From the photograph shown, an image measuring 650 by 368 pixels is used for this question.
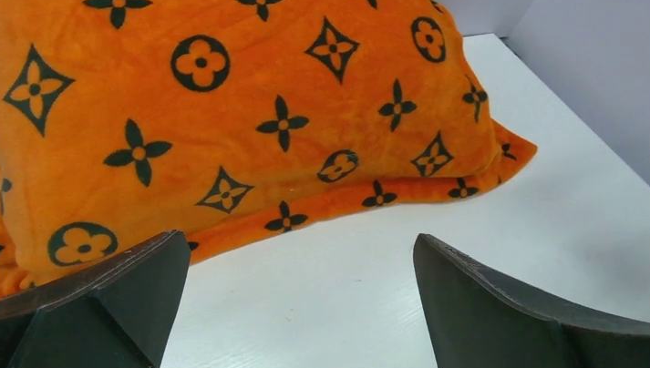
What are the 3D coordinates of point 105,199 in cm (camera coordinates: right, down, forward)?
(-19.9, 1.4, 34.9)

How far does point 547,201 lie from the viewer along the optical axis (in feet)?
2.09

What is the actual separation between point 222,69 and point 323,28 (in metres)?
0.12

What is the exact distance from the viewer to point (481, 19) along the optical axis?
85.3cm

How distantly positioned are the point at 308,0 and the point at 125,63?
0.688ft

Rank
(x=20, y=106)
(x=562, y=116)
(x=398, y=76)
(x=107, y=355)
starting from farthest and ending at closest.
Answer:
(x=562, y=116) > (x=398, y=76) > (x=20, y=106) > (x=107, y=355)

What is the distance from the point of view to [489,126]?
0.55 meters

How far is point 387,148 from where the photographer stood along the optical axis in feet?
1.60

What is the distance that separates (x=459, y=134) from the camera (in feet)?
1.72

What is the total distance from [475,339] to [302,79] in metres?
0.37

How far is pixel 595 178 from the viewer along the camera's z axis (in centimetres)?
69.8

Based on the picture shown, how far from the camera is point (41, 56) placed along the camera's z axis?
13.53 inches

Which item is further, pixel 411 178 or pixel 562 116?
pixel 562 116

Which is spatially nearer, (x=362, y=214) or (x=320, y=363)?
(x=320, y=363)

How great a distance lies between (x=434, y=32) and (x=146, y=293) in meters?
0.48

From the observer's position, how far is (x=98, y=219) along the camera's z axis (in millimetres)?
353

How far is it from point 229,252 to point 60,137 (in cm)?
21.1

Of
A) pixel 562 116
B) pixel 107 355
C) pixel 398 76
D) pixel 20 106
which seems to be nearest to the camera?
pixel 107 355

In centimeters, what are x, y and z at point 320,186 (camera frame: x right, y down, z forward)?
(-0.6, 0.3, 49.9)

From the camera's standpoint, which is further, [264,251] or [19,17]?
[264,251]

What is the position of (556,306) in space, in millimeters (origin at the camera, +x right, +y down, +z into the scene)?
(47, 25, 81)

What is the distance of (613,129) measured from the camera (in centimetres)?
78.7

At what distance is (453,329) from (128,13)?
0.40 meters
